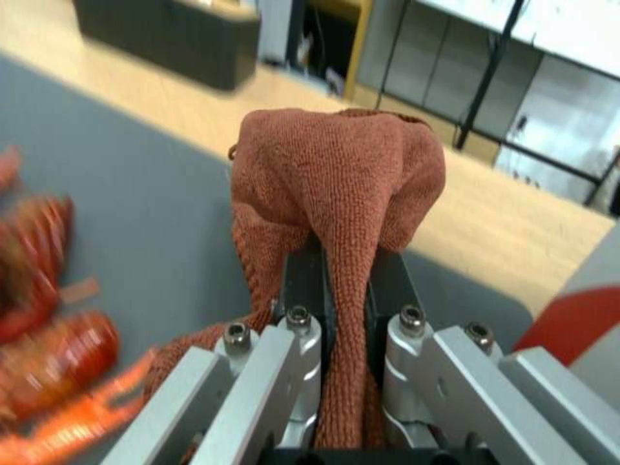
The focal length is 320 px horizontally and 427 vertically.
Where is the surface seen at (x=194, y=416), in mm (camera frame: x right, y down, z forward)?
(-26, 29, 69)

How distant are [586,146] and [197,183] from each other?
2212mm

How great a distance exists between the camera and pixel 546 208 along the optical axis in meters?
0.439

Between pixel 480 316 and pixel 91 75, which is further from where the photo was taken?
pixel 91 75

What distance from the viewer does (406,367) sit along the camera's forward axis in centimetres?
8.6

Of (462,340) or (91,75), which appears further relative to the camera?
(91,75)

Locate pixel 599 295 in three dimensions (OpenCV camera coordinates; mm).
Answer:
(157, 23, 171)

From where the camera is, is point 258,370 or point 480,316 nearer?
point 258,370

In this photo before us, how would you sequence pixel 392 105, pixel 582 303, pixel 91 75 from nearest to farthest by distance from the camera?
pixel 582 303 < pixel 91 75 < pixel 392 105

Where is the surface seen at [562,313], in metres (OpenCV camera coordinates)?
(0.156, 0.035, 0.195)

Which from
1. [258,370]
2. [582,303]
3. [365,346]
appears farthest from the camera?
[582,303]

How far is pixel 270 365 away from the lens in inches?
2.79

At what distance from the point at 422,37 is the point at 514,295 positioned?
2047 millimetres

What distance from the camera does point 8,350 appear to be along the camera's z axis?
144 mm

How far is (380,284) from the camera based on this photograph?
0.104m

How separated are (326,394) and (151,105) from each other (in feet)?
1.123

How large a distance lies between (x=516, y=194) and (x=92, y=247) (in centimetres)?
49.9

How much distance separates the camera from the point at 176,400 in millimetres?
67

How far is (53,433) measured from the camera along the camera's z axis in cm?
13.7

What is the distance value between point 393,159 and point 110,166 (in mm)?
244

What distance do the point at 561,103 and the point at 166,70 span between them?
81.23 inches

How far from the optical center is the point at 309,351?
3.34 inches

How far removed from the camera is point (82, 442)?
0.457 ft
